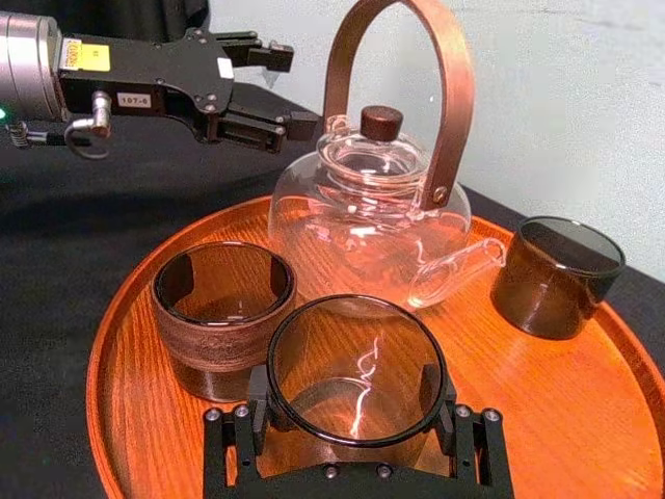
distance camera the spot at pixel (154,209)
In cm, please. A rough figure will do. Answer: Close to 37 centimetres.
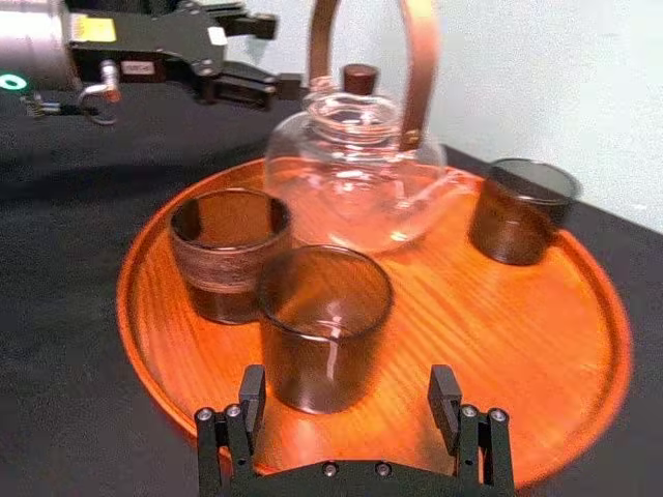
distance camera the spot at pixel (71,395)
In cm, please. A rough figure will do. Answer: Close to 21 centimetres.
